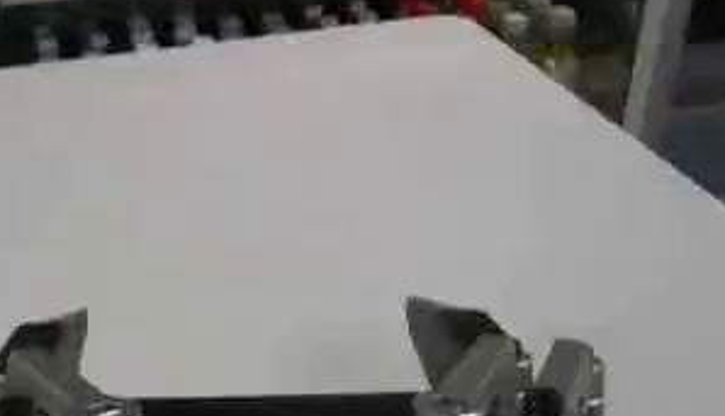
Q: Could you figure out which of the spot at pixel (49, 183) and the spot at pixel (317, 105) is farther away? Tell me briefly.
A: The spot at pixel (317, 105) is the farther one.
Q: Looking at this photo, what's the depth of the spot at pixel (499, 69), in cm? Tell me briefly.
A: The depth is 60.0 cm.
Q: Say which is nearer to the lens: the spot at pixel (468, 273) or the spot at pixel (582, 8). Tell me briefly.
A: That's the spot at pixel (468, 273).
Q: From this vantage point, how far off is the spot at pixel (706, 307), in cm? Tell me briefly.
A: Around 38.2 cm.
